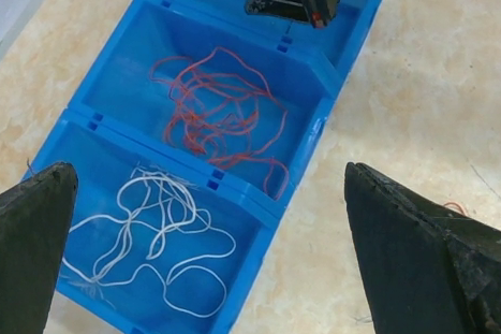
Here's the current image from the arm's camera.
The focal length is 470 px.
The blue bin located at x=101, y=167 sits 41.5 centimetres from the gripper's fingertips.
